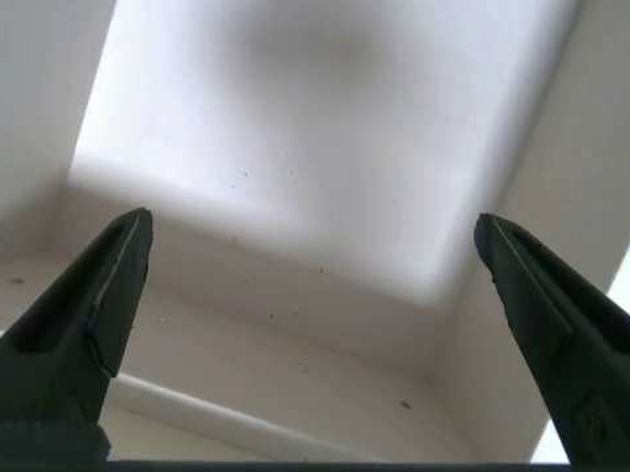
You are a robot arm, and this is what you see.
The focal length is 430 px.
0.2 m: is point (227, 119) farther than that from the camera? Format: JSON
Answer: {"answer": true}
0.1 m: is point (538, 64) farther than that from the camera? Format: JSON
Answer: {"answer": true}
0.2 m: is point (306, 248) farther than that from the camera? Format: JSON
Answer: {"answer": true}
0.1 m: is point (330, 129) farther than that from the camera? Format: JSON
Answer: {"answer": true}
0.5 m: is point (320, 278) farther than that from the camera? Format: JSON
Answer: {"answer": false}
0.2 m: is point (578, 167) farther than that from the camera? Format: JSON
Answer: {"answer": true}
